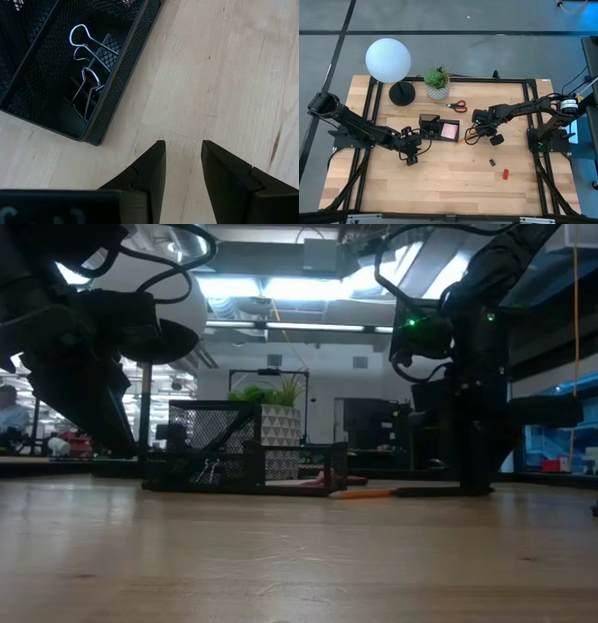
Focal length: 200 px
I'd like the distance from the camera to pixel x=266, y=152.
A: 137 millimeters B: 86 millimeters C: 54 millimeters D: 218 millimeters
A
Does the gap between the lens and pixel x=204, y=44 exceed 400 millimeters?
A: Yes B: No
B
Is pixel x=171, y=16 or pixel x=206, y=136 the nearer one?
A: pixel x=206, y=136 B: pixel x=171, y=16
A
What's the camera's distance to the organizer seen at x=34, y=81?
A: 298 millimeters B: 143 millimeters
B
Estimate how far from the lens pixel x=108, y=87 is.
A: 206 millimeters B: 544 millimeters C: 335 millimeters D: 127 millimeters
D
Give me the range from the camera to pixel x=36, y=150.
A: 145 millimeters B: 69 millimeters
A
Report the point-to-point distance between pixel x=7, y=162 and the organizer seen at x=34, y=81.
A: 96 millimeters B: 23 millimeters C: 60 millimeters D: 37 millimeters
C
pixel x=7, y=162 further than 100 millimeters from cam
A: Yes B: No
A
